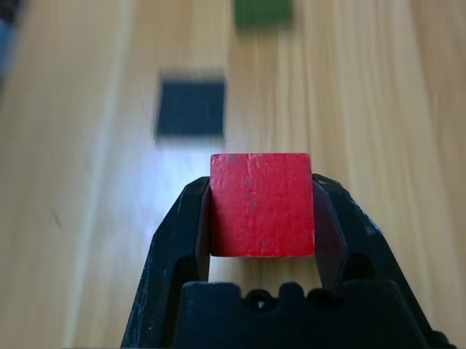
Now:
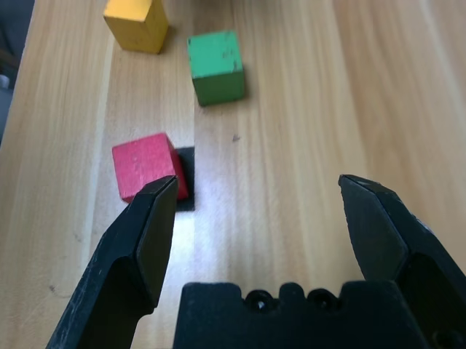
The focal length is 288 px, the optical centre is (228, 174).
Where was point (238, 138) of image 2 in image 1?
[277, 73]
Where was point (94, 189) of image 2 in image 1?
[108, 113]
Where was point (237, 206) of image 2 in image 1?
[272, 145]
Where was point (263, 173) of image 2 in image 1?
[305, 110]
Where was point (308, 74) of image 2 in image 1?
[363, 8]
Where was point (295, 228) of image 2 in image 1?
[340, 174]
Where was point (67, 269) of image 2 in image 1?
[71, 197]
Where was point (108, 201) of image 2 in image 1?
[124, 128]
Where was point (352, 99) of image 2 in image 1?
[414, 38]
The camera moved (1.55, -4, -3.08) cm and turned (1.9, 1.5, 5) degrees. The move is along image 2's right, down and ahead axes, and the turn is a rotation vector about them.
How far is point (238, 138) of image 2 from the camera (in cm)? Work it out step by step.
Match in image 1: (277, 73)
Lens distortion: small
Corrected for the turn = (277, 73) rotated by (-1.9, -1.5, -5) degrees = (260, 80)
Parallax in y = 80 - 138 = -58 px
Pixels from centre = 80 - 174 = -94 px
Depth = (focal length · move down - pixels from centre · move ahead) / parallax = (288 · (-4) - (-94) · (-3.08)) / (-58) = (-1152 - 289.52) / (-58) = -1441.52 / (-58) = 24.9 cm
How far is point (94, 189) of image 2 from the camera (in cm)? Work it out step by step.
Match in image 1: (108, 113)
Lens distortion: small
Corrected for the turn = (108, 113) rotated by (-1.9, -1.5, -5) degrees = (95, 133)
Parallax in y = 133 - 189 = -56 px
Pixels from centre = 133 - 174 = -41 px
Depth = (focal length · move down - pixels from centre · move ahead) / parallax = (288 · (-4) - (-41) · (-3.08)) / (-56) = (-1152 - 126.28) / (-56) = -1278.28 / (-56) = 22.8 cm
